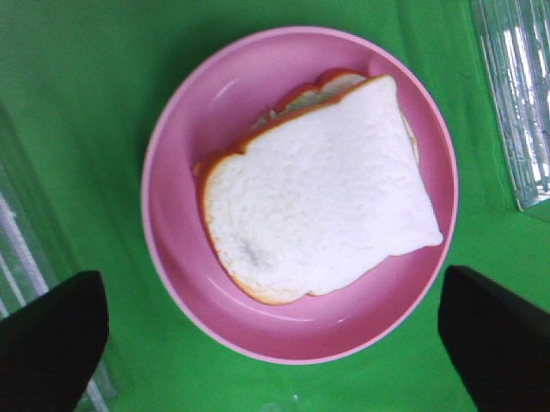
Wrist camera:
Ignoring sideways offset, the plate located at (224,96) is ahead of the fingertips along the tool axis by 16.3 centimetres.
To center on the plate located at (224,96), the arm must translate left.
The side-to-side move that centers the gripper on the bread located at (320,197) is 2.9 centimetres to the right.
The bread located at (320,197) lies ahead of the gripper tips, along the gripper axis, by 12.6 centimetres.
